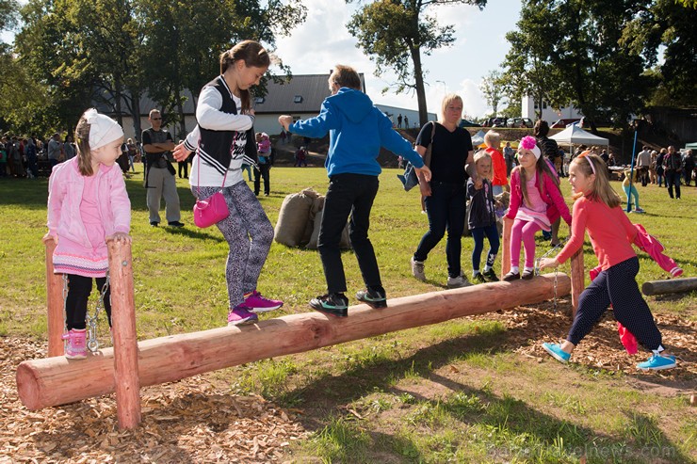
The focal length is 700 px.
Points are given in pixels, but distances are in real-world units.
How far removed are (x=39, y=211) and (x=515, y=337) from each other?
44.0ft

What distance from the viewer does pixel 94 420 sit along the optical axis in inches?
182

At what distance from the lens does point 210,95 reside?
5195 mm

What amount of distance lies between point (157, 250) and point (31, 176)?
2152cm

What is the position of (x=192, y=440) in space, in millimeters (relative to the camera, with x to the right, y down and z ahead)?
(-964, 1287, 4301)

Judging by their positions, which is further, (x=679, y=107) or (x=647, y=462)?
(x=679, y=107)

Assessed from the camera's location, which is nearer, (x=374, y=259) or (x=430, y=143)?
(x=374, y=259)

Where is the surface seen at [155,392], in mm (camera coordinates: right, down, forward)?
(-1437, 1202, 5188)

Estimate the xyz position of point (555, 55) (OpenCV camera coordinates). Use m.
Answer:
(16.59, -14.21, 55.78)

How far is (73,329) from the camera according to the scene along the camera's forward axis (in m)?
4.62

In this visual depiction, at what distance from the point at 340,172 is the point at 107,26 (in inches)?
2138

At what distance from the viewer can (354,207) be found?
588 cm

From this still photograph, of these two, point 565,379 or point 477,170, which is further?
point 477,170

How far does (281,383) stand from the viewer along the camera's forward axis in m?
5.39

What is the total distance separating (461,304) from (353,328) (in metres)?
1.35

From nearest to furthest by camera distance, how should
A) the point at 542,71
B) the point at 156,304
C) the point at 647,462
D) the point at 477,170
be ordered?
the point at 647,462
the point at 156,304
the point at 477,170
the point at 542,71

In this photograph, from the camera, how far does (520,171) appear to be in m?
7.51

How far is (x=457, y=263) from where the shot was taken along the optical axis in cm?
848

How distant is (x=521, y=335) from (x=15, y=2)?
114 feet

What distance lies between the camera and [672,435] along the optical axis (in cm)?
438

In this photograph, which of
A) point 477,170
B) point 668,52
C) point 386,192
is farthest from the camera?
point 668,52

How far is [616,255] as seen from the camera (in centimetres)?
566

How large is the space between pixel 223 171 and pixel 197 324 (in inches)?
83.9
